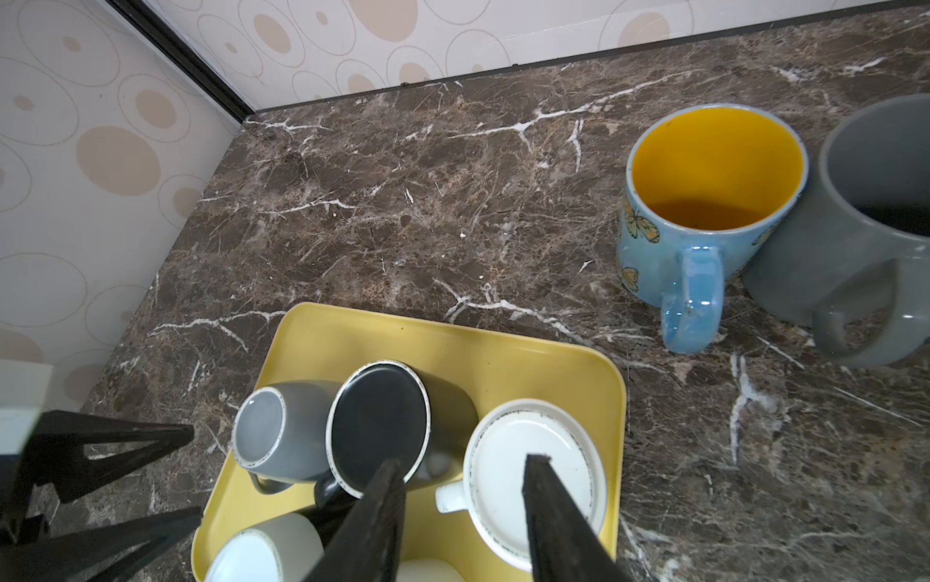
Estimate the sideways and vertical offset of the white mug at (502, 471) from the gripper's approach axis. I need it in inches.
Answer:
right: 0.9 inches, then down: 3.4 inches
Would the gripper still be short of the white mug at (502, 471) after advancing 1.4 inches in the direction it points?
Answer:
yes
